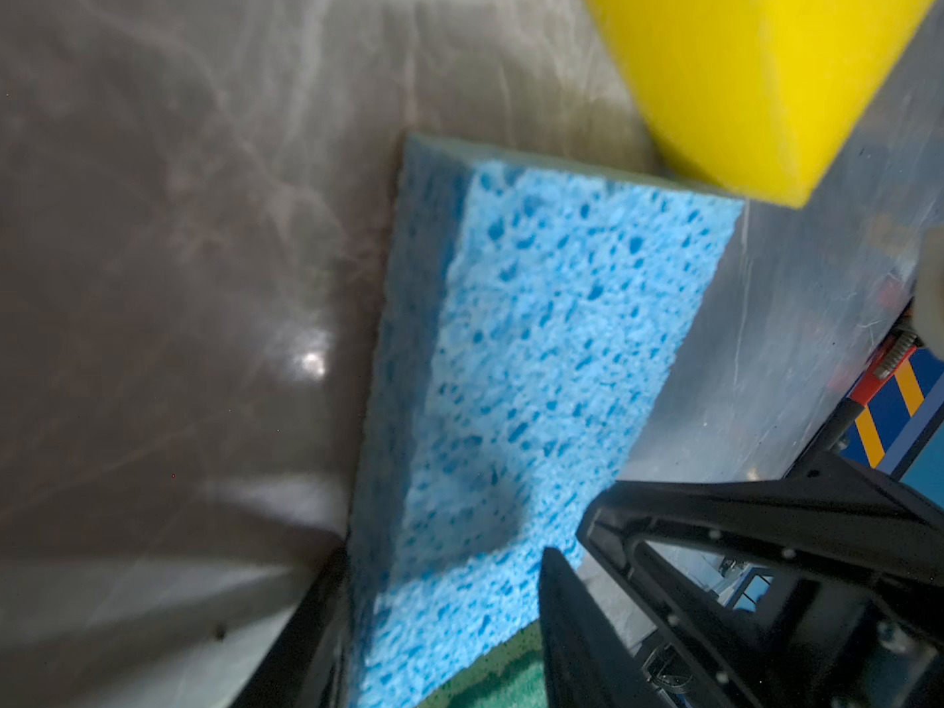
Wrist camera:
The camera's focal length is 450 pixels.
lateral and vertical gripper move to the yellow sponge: 0.039 meters to the right; 0.093 meters up
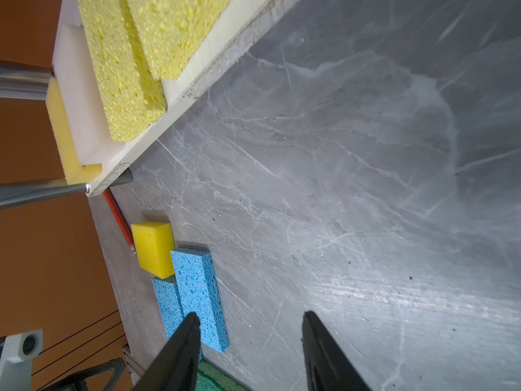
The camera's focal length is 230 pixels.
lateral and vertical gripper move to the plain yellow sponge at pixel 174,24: 0.038 meters to the left; 0.109 meters up
